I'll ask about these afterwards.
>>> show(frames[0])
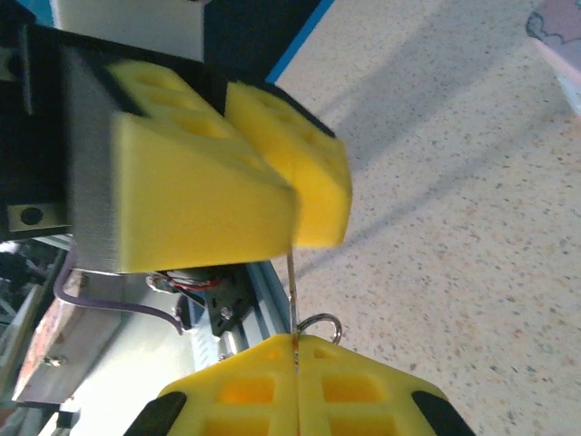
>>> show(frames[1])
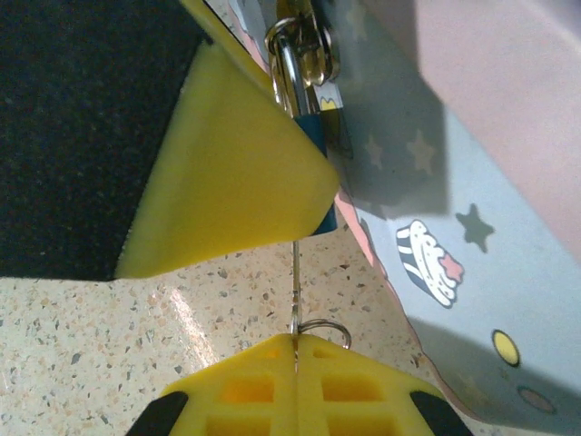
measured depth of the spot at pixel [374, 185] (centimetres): 7
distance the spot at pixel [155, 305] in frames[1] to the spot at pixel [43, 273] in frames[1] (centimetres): 11
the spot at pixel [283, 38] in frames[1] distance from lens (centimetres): 7
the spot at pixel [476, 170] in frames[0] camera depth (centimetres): 25
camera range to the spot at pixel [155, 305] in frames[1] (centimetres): 15
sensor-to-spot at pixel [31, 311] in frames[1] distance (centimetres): 16
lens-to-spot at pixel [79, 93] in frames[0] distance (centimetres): 8
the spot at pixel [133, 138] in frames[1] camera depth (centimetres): 4
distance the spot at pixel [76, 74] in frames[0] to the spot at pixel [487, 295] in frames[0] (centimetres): 23
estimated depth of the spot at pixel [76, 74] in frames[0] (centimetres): 8
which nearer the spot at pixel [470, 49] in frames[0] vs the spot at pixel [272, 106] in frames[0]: spot at pixel [272, 106] in frames[0]
